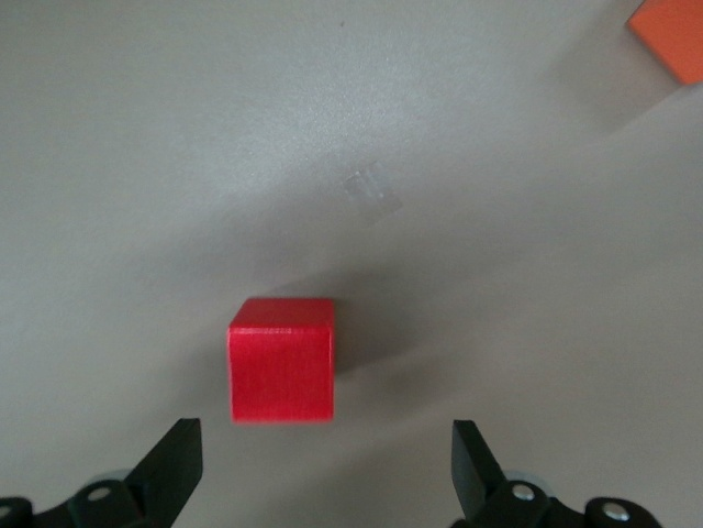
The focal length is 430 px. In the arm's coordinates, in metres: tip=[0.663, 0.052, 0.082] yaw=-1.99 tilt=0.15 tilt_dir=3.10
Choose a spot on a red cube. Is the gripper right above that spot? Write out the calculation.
Red cube: at (280, 359)
Going straight down, the gripper lands at: (328, 380)
Error right in the image ≈ -0.023 m
Error up in the image ≈ 0.012 m
Image right, in the arm's axes = (cos(yaw), sin(yaw)) = (cos(-1.99), sin(-1.99)) = (-0.407, -0.913)
Image up, in the arm's axes = (-sin(yaw), cos(yaw)) = (0.913, -0.407)
Move = error right * image right + error up * image up = -0.023 * (-0.407, -0.913) + 0.012 * (0.913, -0.407) = (0.020, 0.016) m
Target = tip + move = (0.663, 0.052) + (0.020, 0.016) = (0.683, 0.068) m
Distance to move = sqrt(0.020^2 + 0.016^2) = 0.026 m
Lined up (within 0.02 m)? 0.026 >= 0.02, so no
